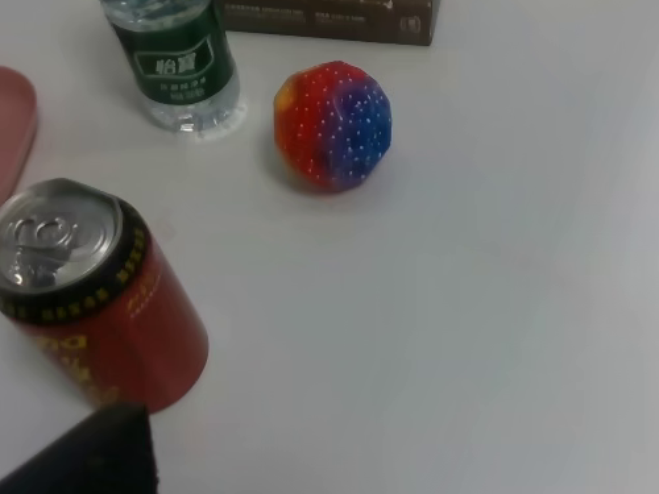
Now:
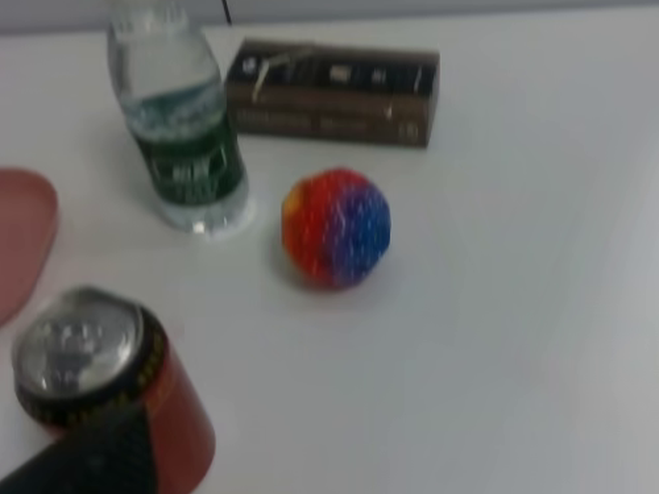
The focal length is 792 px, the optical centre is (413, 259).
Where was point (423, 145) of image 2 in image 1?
[427, 42]
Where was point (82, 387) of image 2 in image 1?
[57, 282]
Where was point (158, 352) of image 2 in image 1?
[140, 247]
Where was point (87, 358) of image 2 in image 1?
[62, 253]
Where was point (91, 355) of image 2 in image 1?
[67, 249]
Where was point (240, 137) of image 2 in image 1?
[229, 33]
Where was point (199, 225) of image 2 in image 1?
[187, 125]
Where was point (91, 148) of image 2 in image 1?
[72, 44]
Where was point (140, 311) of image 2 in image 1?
[118, 205]
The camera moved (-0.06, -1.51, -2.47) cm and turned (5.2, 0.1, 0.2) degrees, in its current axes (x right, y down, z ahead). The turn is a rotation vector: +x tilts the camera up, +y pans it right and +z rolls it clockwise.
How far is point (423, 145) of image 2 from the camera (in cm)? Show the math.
In image 1: (427, 42)
Lens distortion: small
With the camera's turn undone = (427, 42) rotated by (-5.2, -0.1, -0.2) degrees = (425, 118)
Parallax in y = 118 - 145 = -27 px
Pixels from centre = 118 - 259 = -141 px
Depth = (focal length * move down - pixels from centre * move ahead) / parallax = (792 * (-1.51) - (-141) * (-2.47)) / (-27) = (-1195.92 - 348.27) / (-27) = -1544.19 / (-27) = 57.2 cm
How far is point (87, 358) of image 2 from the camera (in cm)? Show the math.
In image 1: (62, 253)
Lens distortion: small
With the camera's turn undone = (62, 253) rotated by (-5.2, -0.1, -0.2) degrees = (59, 326)
Parallax in y = 326 - 358 = -32 px
Pixels from centre = 326 - 259 = 67 px
Depth = (focal length * move down - pixels from centre * move ahead) / parallax = (792 * (-1.51) - 67 * (-2.47)) / (-32) = (-1195.92 - (-165.49)) / (-32) = -1030.43 / (-32) = 32.2 cm
